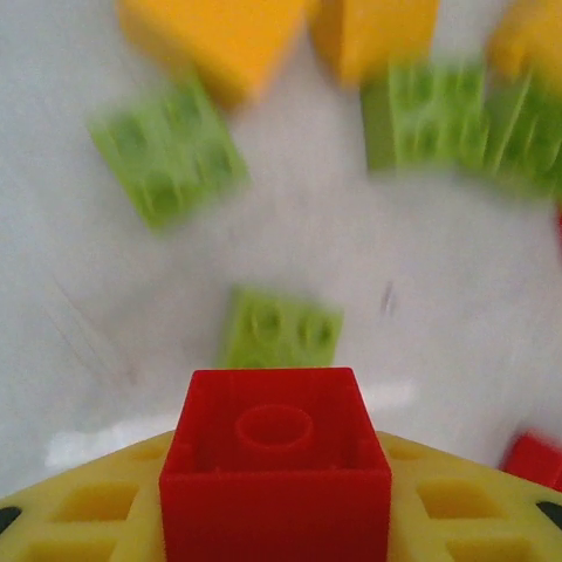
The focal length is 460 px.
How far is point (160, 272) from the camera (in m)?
0.141
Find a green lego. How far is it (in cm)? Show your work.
Location: (168, 146)
Opposite edges: (140, 102), (203, 203)
Apparent span = √((203 - 140)² + (203 - 102)²) = 119 px
True span ≈ 2.9 cm
Depth = focal length × true span / apparent span = 460 × 2.9 / 119 = 11.2 cm
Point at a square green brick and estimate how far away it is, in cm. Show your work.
Location: (423, 116)
Opposite edges: (363, 118), (484, 115)
Apparent span = √((484 - 363)² + (118 - 115)²) = 121 px
True span ≈ 3.7 cm
Depth = focal length × true span / apparent span = 460 × 3.7 / 121 = 14.1 cm
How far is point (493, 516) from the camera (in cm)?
6.2
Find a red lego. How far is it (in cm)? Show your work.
Location: (267, 474)
Opposite edges: (164, 464), (388, 464)
Apparent span = 388 - 164 = 224 px
True span ≈ 3.0 cm
Depth = focal length × true span / apparent span = 460 × 3.0 / 224 = 6.2 cm
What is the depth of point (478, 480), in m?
0.069
